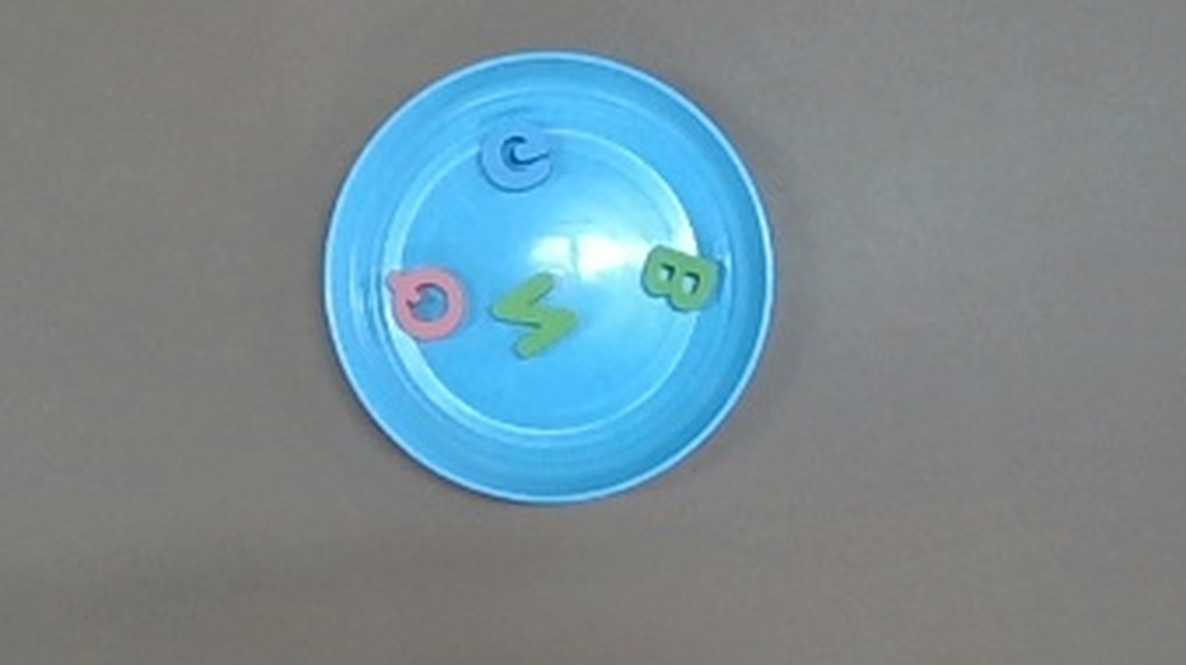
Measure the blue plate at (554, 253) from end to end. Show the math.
Actual size: about 20.0 cm
Opposite edges: (549, 54), (549, 502)
Size in the image = 502 - 54 = 448 px
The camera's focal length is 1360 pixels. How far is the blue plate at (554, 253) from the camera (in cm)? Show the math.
Depth = focal length * actual size / size in the image = 1360 * 20.0 / 448 = 60.7 cm
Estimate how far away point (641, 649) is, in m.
0.628
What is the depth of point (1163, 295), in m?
0.624
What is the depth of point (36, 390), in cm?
62.4
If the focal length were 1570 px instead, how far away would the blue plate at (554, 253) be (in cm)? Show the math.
Depth = focal length * actual size / size in the image = 1570 * 20.0 / 448 = 70.1 cm
